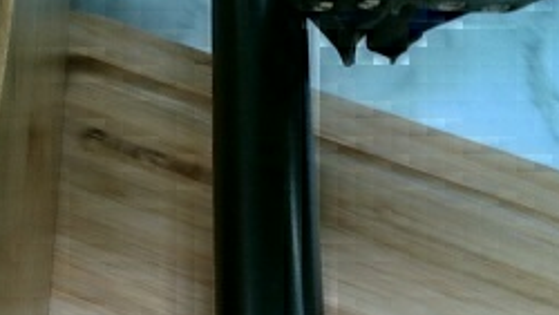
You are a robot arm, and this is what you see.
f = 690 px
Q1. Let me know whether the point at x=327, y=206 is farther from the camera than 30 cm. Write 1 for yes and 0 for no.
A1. 0

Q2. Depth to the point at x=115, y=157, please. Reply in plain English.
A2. The scene depth at the point at x=115, y=157 is 20.0 cm.

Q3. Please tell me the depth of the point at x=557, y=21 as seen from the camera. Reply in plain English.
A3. The point at x=557, y=21 has a depth from the camera of 25.9 cm.

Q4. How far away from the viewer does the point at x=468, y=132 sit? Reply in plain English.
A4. In this image, the depth of the point at x=468, y=132 is roughly 23.5 cm.

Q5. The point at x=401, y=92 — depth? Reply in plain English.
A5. The point at x=401, y=92 sits 23.6 cm from the camera.

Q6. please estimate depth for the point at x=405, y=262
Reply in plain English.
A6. The point at x=405, y=262 lies at roughly 20.7 cm from the camera.

